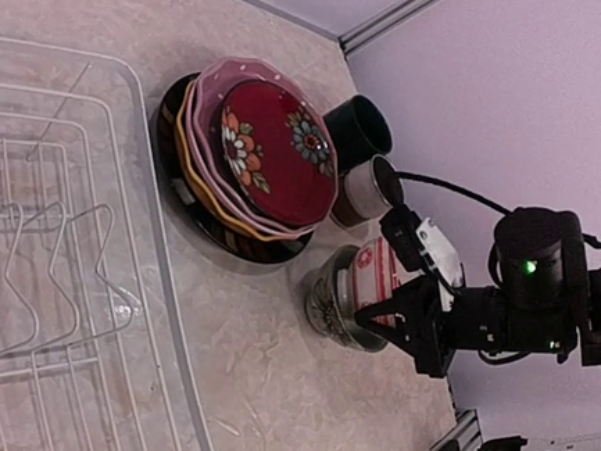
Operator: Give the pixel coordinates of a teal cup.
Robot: (358, 126)
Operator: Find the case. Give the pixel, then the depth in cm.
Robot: I can't spot any case.
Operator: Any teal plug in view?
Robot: no
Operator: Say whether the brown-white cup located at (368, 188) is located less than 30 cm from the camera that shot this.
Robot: no
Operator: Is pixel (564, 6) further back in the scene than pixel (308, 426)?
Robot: yes
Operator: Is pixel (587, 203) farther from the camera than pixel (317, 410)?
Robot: yes
